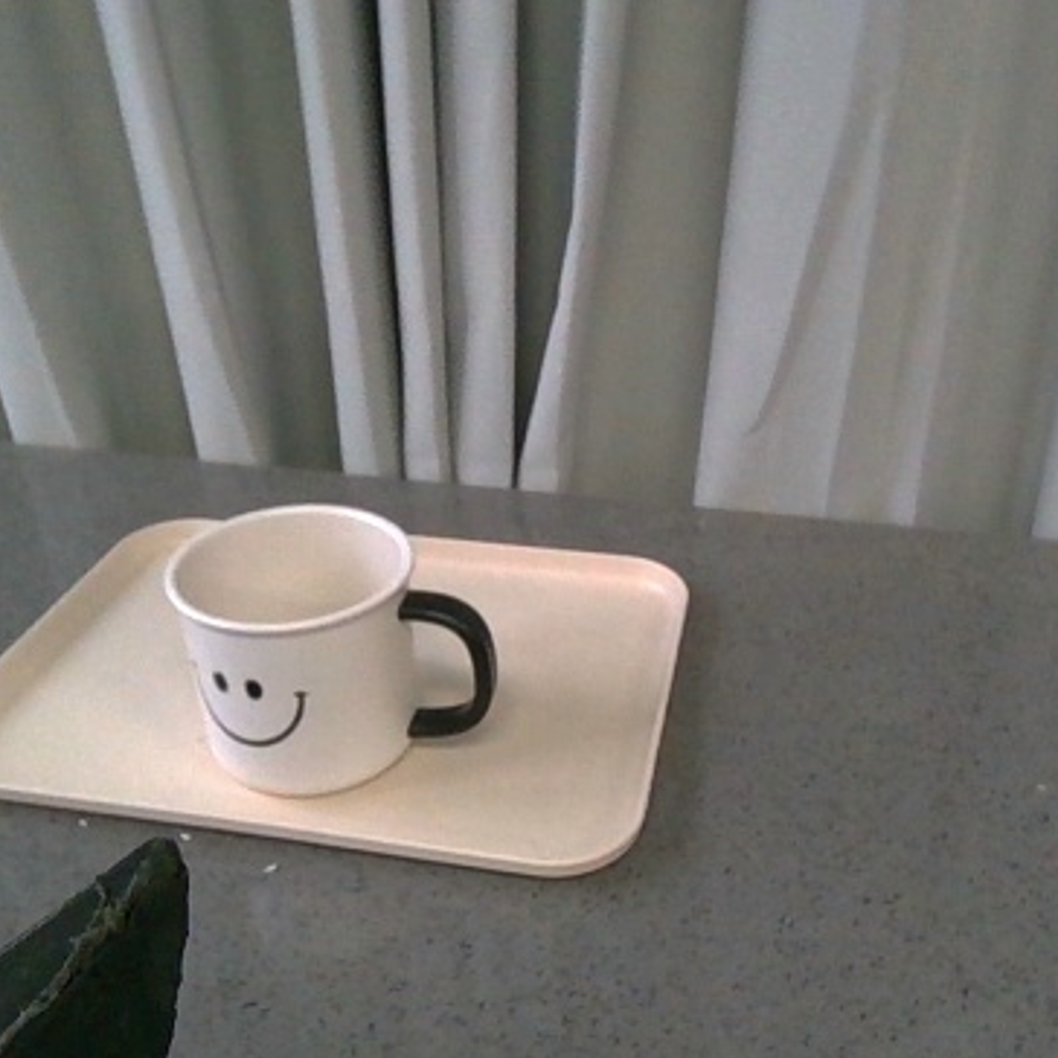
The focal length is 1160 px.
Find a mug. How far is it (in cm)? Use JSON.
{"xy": [344, 690], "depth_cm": 42.7}
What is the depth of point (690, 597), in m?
0.591
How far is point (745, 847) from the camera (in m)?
0.435
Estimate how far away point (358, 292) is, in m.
0.634
